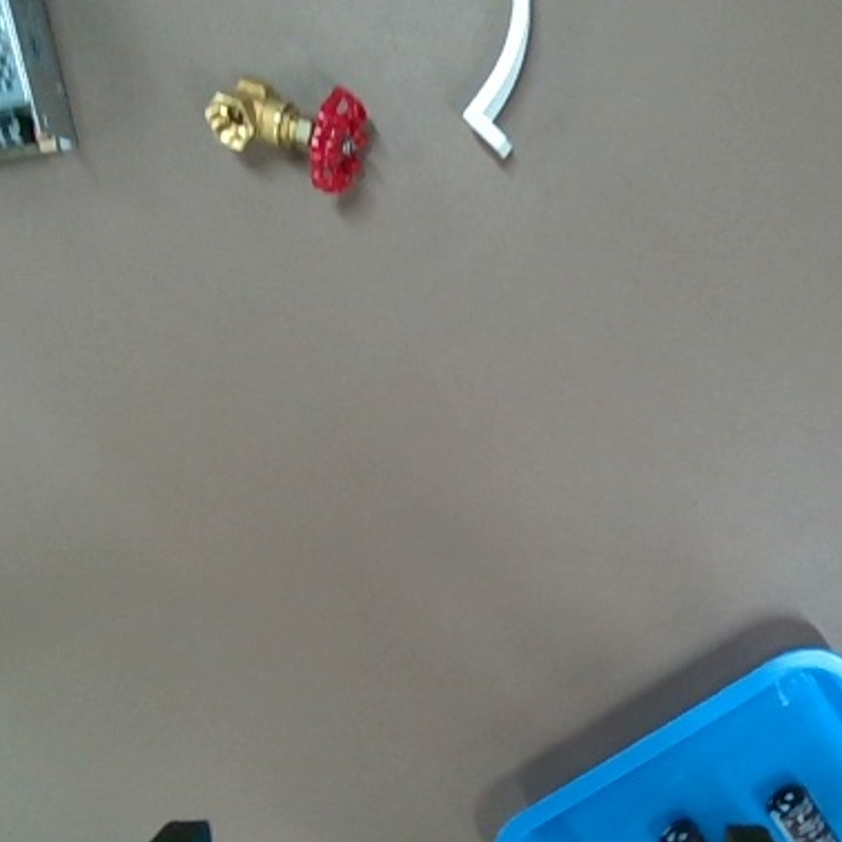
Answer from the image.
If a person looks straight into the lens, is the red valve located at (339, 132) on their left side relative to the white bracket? no
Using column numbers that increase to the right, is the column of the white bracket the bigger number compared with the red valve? yes
